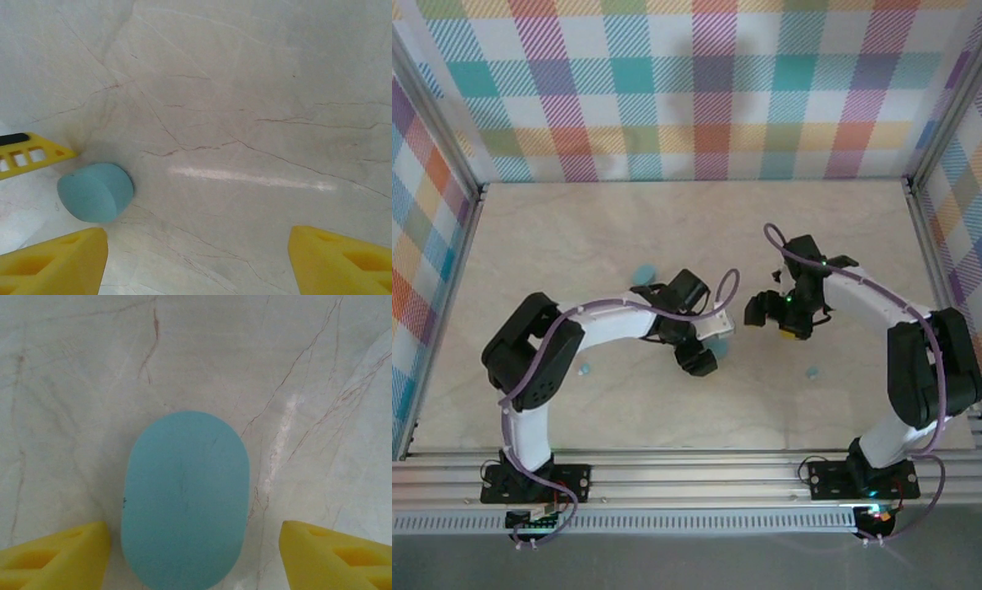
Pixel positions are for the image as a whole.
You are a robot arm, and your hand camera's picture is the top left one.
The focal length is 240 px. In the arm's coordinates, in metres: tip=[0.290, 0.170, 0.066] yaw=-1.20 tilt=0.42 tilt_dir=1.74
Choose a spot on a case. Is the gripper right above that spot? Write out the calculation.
Case: pixel (95, 192)
Where the gripper would land: (234, 175)
Offset right in the picture ~ -0.091 m
Offset up in the picture ~ -0.021 m
Picture right, in the arm's axes = (cos(yaw), sin(yaw)) = (cos(-1.20), sin(-1.20)) = (0.362, -0.932)
Picture up, in the arm's axes = (-sin(yaw), cos(yaw)) = (0.932, 0.362)
Move = offset right * picture right + offset up * picture up = -0.091 * (0.362, -0.932) + (-0.021) * (0.932, 0.362) = (-0.053, 0.077) m
Target = tip + move = (0.290, 0.170) + (-0.053, 0.077) = (0.237, 0.247) m
Length of the move = sqrt((-0.053)**2 + 0.077**2) = 0.093 m
Lined up (within 0.02 m)? 0.093 >= 0.02, so no
